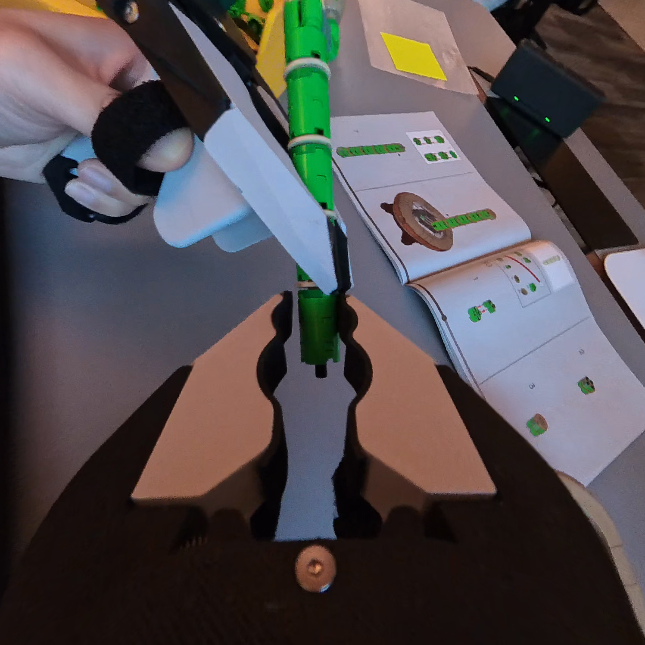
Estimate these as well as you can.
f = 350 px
1. What's the depth to the spot at pixel 134,419 in cm?
7.9 cm
2. Which one's nearer, the spot at pixel 585,194 or the spot at pixel 119,101?
The spot at pixel 119,101
3. Find the distance between the spot at pixel 562,200 and the camera. I need it in cm.
41.7 cm
4. What depth would a depth sensor at the camera report for the spot at pixel 517,542 in cm?
5.7 cm
